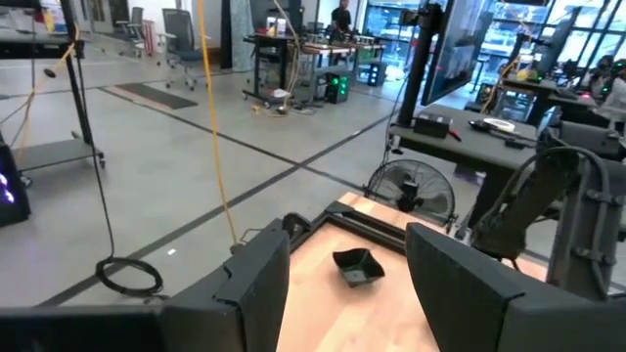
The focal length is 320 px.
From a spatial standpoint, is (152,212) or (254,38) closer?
(152,212)

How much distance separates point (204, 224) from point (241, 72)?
4.616 meters

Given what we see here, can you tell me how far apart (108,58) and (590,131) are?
7.075m

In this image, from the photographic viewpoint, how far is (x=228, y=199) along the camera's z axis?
7.845 ft

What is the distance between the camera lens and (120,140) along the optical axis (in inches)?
120.74

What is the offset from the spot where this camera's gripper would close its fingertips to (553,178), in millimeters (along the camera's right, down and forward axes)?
(315, -20, 320)

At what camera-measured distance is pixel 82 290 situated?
1525 mm

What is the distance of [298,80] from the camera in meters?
4.850

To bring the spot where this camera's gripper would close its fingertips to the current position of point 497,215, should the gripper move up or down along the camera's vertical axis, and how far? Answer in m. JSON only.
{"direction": "down", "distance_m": 0.049}

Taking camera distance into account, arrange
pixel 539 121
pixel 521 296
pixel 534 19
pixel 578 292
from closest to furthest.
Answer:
1. pixel 521 296
2. pixel 578 292
3. pixel 539 121
4. pixel 534 19

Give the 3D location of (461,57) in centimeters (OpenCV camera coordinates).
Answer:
(53.6, -44.9, 115.8)

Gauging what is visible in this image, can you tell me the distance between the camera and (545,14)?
4.116 m

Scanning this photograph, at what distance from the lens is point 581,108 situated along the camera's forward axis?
2.946 meters

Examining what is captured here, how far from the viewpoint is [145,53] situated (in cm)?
572.0

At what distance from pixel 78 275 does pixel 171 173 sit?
1159mm

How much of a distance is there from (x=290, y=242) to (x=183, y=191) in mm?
1967

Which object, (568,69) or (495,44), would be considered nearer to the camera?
(568,69)

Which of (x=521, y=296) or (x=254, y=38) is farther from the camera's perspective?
(x=254, y=38)

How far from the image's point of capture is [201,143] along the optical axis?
3.237 m

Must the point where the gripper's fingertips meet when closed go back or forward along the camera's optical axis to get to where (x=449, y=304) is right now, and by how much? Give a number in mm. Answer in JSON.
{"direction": "back", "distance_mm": 33}

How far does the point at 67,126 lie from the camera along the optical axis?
9.841ft

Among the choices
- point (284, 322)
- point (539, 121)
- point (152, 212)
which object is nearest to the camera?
point (284, 322)

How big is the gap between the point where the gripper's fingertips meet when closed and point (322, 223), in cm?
68.8

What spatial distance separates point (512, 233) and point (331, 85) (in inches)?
191.63

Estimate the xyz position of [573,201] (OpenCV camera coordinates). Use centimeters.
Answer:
(28.7, 2.5, 34.8)

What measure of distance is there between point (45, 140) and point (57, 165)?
0.404 meters

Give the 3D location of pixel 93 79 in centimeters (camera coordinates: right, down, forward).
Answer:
(-336.7, -150.9, 475.5)
